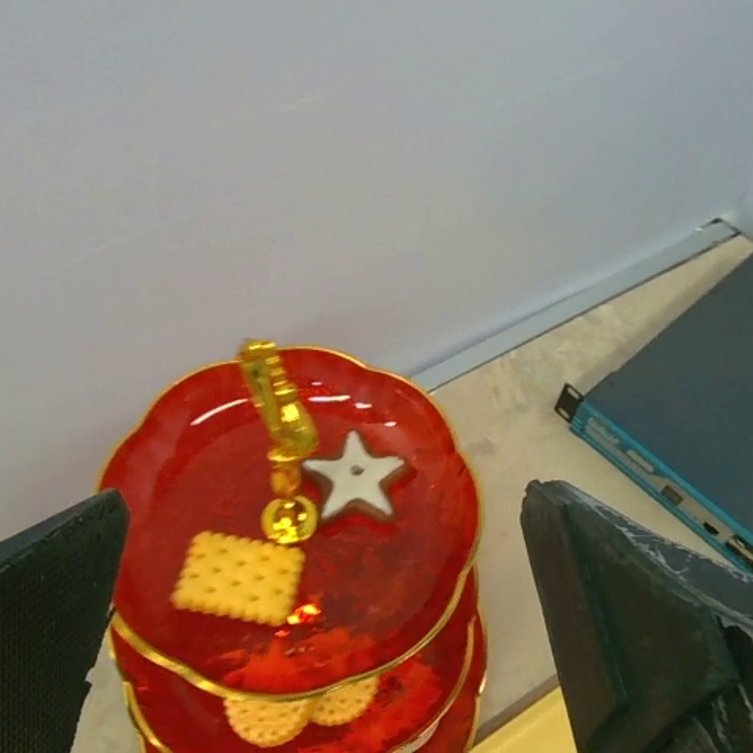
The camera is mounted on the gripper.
A pointer held at the white star biscuit at (353, 474) should indicate the square yellow biscuit at (237, 581). Which way in the image does it aim horizontally, right or left?
Left.
For a vector drawn from the square yellow biscuit at (237, 581) to the white star biscuit at (353, 474) in image coordinates, does its horizontal component point right or left?
Right.
